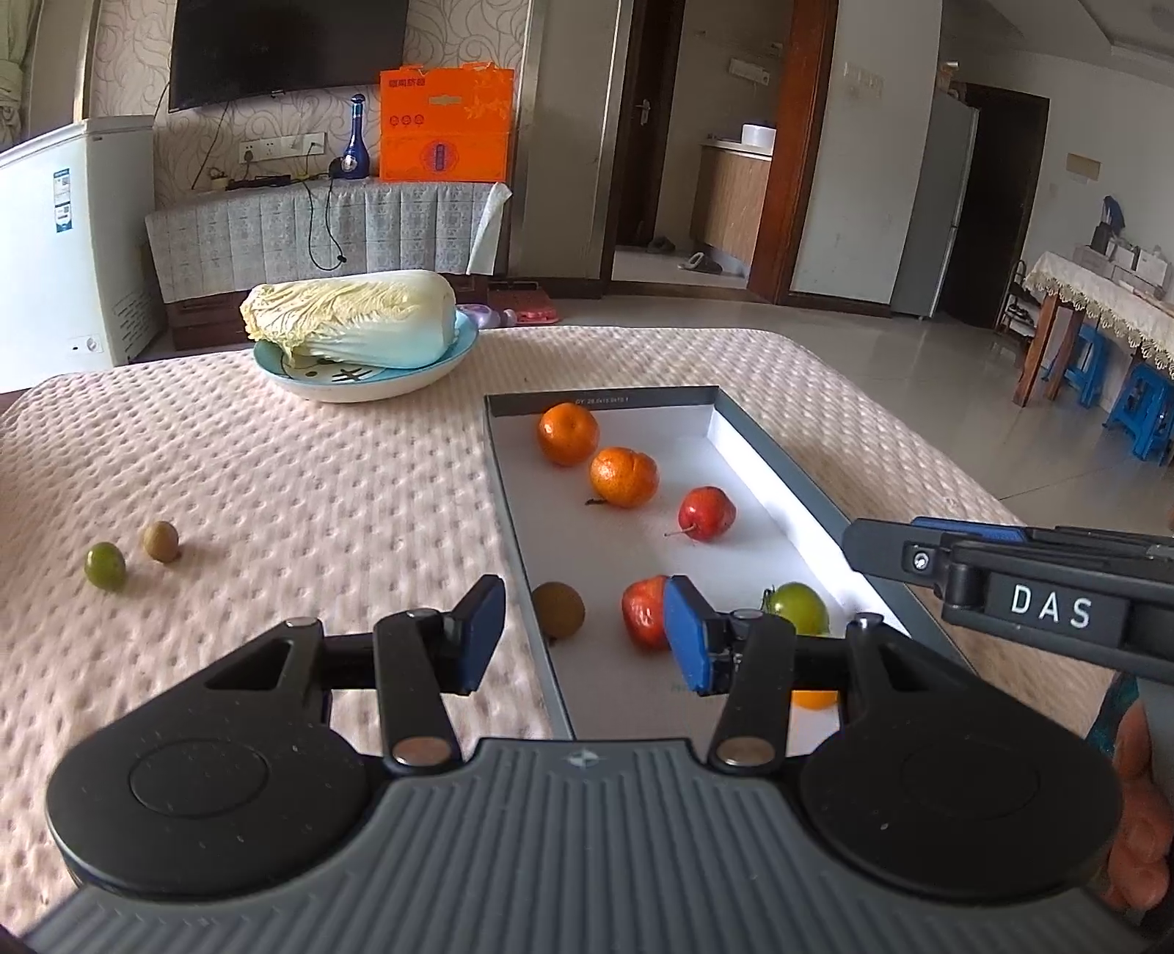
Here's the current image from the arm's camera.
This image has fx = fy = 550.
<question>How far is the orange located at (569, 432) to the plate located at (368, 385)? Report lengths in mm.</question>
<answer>Looks like 155mm.</answer>
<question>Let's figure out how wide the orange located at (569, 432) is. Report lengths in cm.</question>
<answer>Around 3.8cm across.</answer>
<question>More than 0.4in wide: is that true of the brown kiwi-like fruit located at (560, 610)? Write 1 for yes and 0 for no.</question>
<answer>1</answer>
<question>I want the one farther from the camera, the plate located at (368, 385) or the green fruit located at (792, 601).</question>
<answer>The plate is the more distant one.</answer>
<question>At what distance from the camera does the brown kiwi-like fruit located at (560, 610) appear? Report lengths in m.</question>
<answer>Maybe 0.236m.</answer>
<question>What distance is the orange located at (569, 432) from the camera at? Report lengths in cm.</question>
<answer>Roughly 34.1cm from the viewpoint.</answer>
